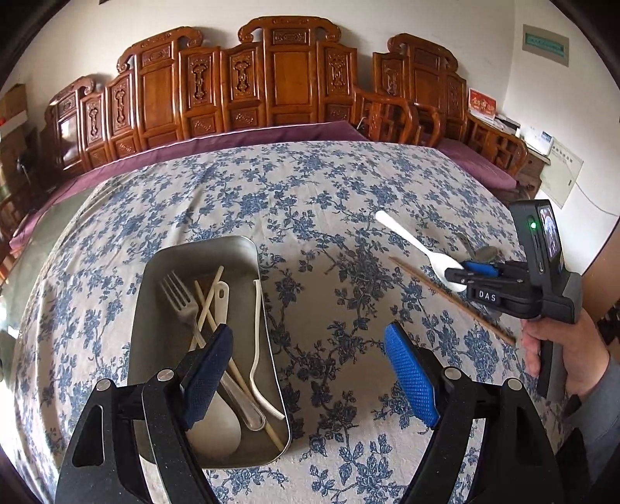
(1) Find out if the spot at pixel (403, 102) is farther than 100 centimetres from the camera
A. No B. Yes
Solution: A.
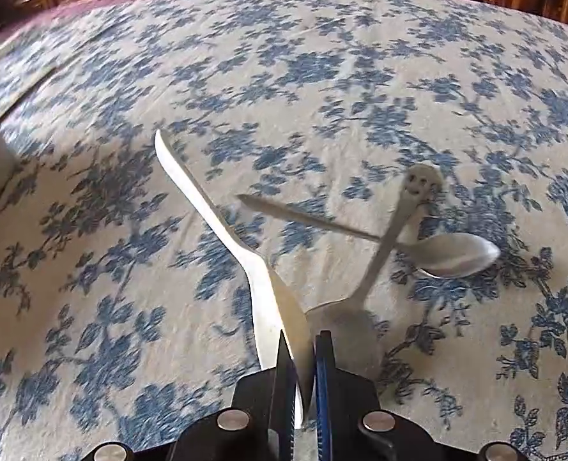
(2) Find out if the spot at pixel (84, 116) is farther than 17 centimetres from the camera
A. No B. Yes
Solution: B.
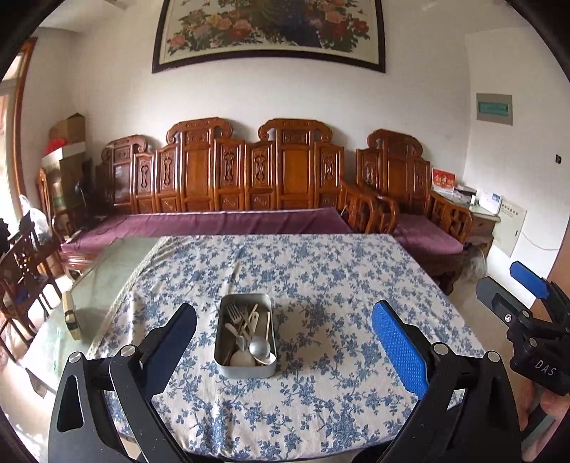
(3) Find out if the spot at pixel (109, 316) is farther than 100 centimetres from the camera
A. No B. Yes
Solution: A.
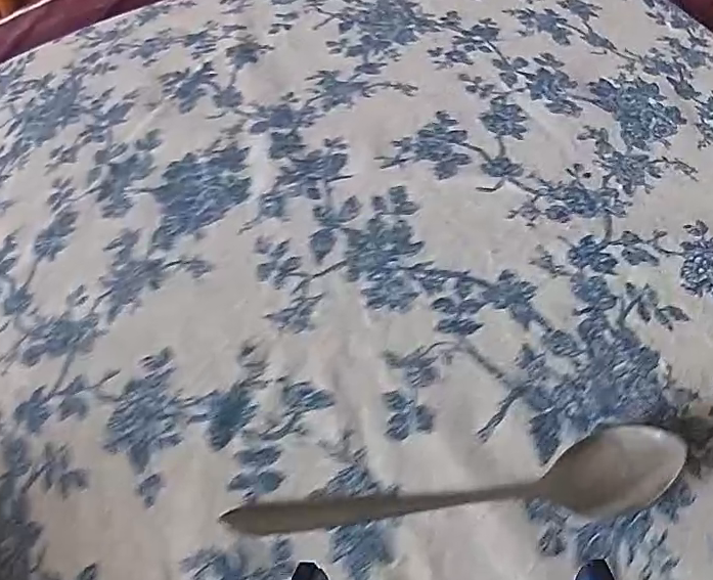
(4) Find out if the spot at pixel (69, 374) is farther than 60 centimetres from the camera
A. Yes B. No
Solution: B.
